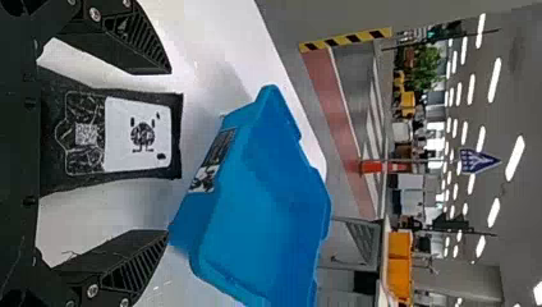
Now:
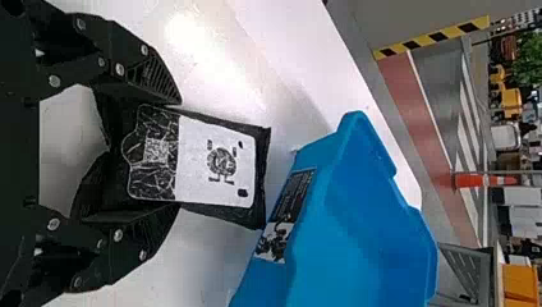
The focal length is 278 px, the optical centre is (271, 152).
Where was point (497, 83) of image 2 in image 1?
[399, 86]
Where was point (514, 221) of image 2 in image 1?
[403, 203]
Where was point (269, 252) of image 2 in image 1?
[200, 186]
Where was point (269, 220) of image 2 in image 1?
[200, 167]
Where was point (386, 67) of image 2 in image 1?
[309, 59]
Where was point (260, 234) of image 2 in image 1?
[192, 177]
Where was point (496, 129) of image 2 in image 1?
[396, 125]
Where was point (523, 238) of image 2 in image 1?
[409, 216]
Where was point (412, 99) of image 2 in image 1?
[330, 91]
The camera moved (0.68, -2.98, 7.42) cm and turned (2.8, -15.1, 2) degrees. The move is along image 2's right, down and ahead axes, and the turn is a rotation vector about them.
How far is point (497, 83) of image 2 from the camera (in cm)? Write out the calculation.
Same point in image 1: (399, 86)
Lens distortion: small
With the camera's turn undone = (399, 86) rotated by (-2.8, 15.1, -2) degrees = (498, 83)
Disparity in x = 498 - 497 = 1 px, too small to triangulate
Depth by eye ~ 694.6 cm
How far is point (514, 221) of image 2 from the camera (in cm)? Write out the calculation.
Same point in image 1: (403, 203)
Lens distortion: small
With the camera's turn undone = (403, 203) rotated by (-2.8, 15.1, -2) degrees = (513, 221)
Disparity in x = 513 - 514 = -1 px, too small to triangulate
Depth by eye ~ 627.3 cm
